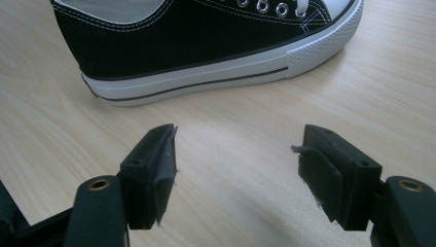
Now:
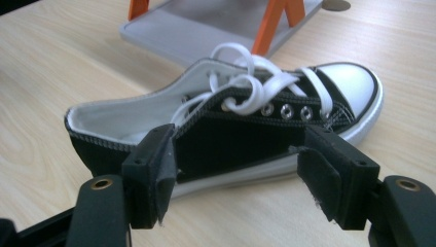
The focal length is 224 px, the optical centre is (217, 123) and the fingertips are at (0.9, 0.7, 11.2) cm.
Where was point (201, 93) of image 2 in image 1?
out of view
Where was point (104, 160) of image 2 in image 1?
[88, 39]
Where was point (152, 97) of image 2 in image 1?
out of view
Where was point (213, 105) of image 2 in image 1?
out of view
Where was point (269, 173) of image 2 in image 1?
[247, 72]
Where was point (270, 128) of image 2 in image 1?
[246, 21]
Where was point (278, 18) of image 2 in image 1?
out of view
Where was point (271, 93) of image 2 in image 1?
out of view
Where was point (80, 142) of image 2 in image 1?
[64, 17]
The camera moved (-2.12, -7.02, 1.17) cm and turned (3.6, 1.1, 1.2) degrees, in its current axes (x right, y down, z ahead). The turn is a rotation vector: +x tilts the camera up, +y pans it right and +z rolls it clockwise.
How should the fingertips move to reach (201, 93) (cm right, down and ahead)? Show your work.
Same point in image 1: out of view, so can't triangulate
Depth: about 17.2 cm
Right of the camera = (x - centre x) * depth / focal length = (201 - 217) * 17.2 / 224 = -1.2 cm
Down from the camera = (y - centre y) * depth / focal length = (93 - 123) * 17.2 / 224 = -2.3 cm
Offset = (right, down, depth) - fingertips = (-1.2, -2.3, 17.2) - (0.9, 0.7, 11.2) = (-2.1, -3.0, 6.0) cm
Between the fingers? no
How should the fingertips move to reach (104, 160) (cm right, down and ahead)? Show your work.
Same point in image 1: (88, 39)
Lens distortion: small
Corrected for the turn = (88, 39) rotated by (-3.6, -1.1, -1.2) degrees = (83, 57)
Shift in y = 57 - 160 = -103 px
Pixels from centre = 57 - 123 = -66 px
Depth = (focal length * move down - pixels from centre * move ahead) / shift = (224 * (-7.02) - (-66) * 1.17) / (-103) = (-1572.48 - (-77.22)) / (-103) = -1495.26 / (-103) = 14.5 cm
Right of the camera = (x - centre x) * depth / focal length = (104 - 217) * 14.5 / 224 = -7.3 cm
Down from the camera = (y - centre y) * depth / focal length = (160 - 123) * 14.5 / 224 = 2.4 cm
Offset = (right, down, depth) - fingertips = (-7.3, 2.4, 14.5) - (0.9, 0.7, 11.2) = (-8.2, 1.7, 3.3) cm
Between the fingers? no
